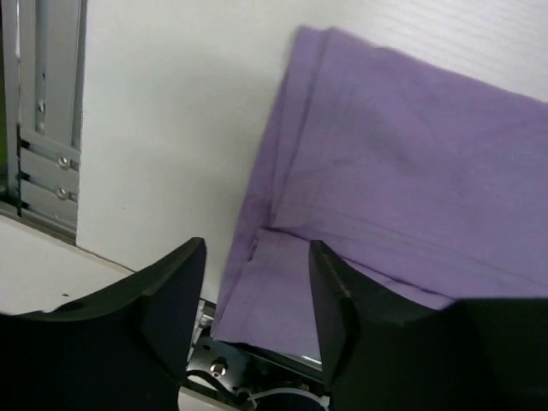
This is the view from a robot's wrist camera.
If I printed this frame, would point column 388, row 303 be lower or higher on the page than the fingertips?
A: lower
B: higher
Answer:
A: lower
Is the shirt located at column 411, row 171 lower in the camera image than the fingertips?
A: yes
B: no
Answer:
B: no
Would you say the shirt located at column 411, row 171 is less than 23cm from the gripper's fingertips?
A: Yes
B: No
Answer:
A: Yes
